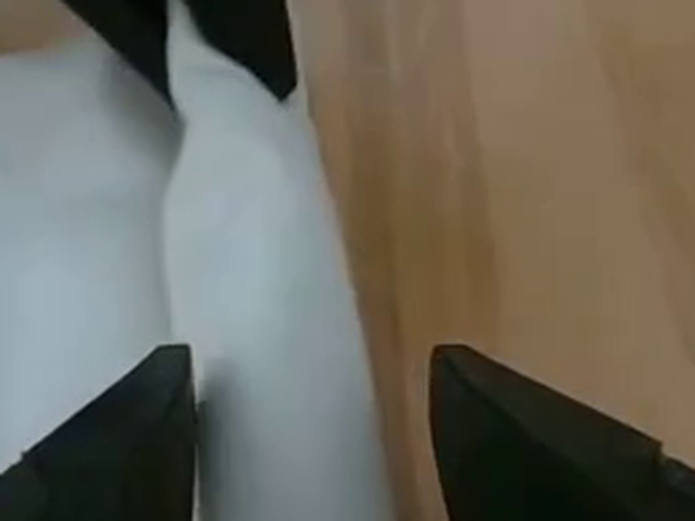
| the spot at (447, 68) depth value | 16.8 centimeters |
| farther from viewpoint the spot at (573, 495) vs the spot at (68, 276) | the spot at (68, 276) |
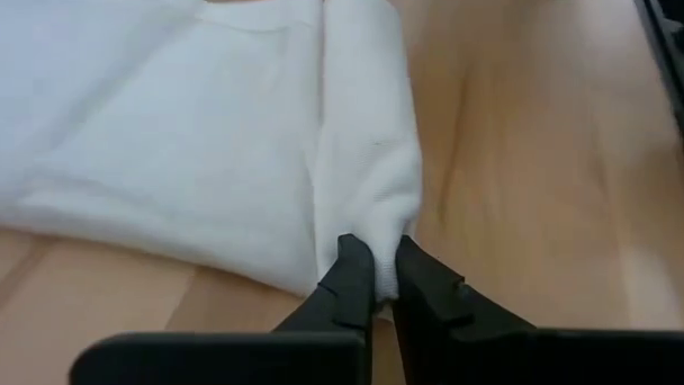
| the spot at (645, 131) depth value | 17.1 centimeters |
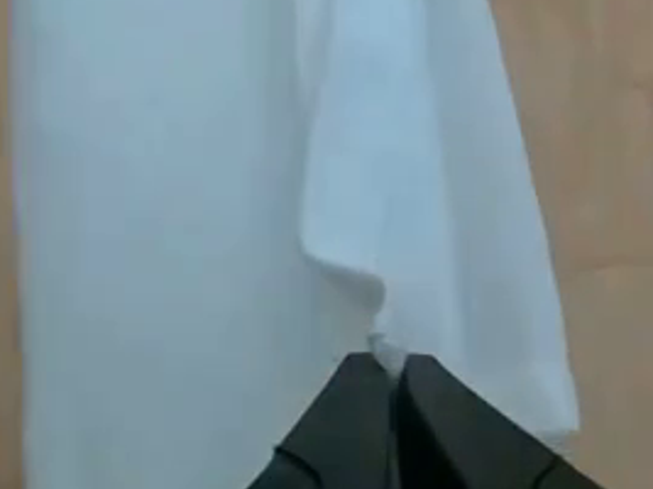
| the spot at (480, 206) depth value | 18.1 centimeters |
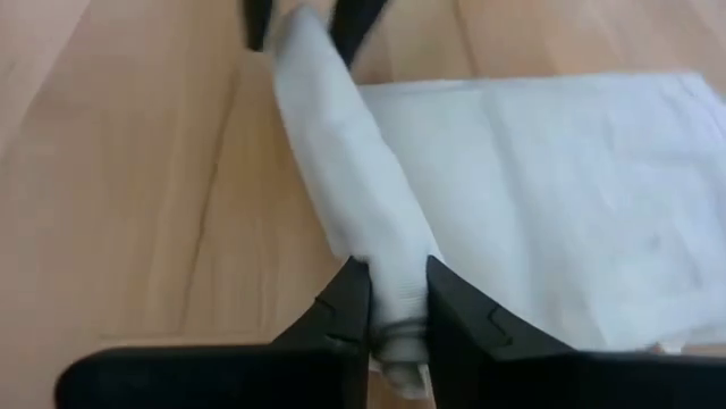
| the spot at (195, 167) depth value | 13.4 centimeters |
